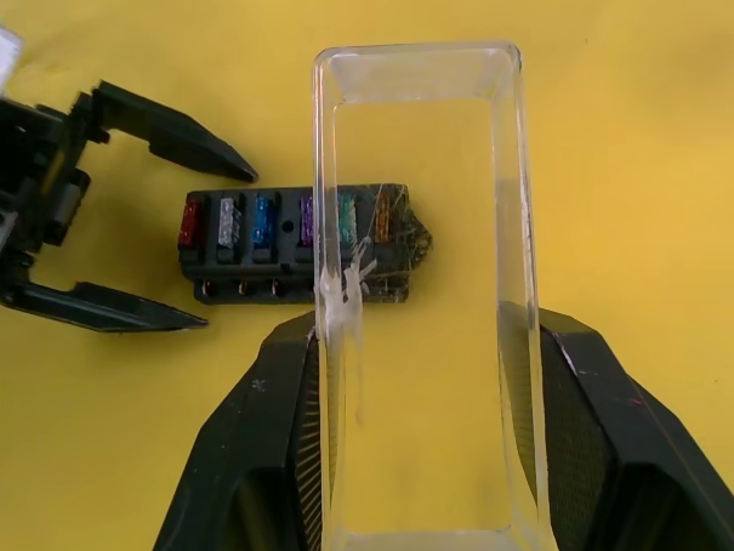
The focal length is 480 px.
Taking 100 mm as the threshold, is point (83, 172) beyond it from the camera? yes
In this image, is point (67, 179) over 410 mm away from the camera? no
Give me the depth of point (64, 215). Looking through the camera, point (64, 215) is about 199 mm away.
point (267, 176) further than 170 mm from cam yes
